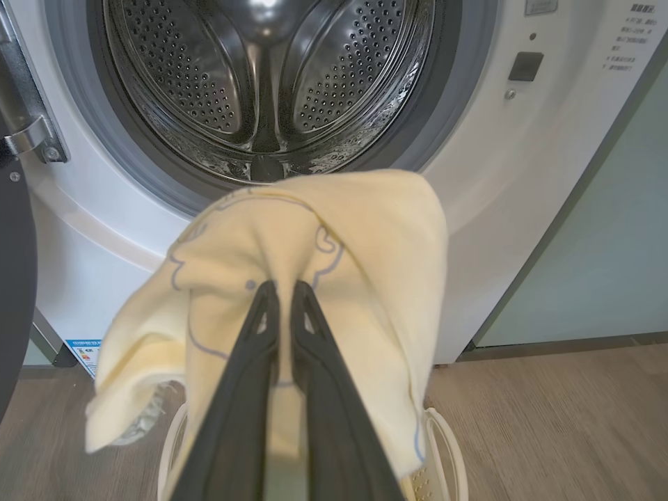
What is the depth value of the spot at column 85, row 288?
about 14 inches
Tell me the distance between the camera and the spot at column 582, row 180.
about 14 inches
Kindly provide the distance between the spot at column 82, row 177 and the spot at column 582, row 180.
about 19 inches
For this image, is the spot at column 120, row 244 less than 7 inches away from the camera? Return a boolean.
false
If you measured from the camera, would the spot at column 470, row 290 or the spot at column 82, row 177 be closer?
the spot at column 82, row 177
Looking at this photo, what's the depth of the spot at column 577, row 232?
about 16 inches
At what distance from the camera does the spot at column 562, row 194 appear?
about 14 inches
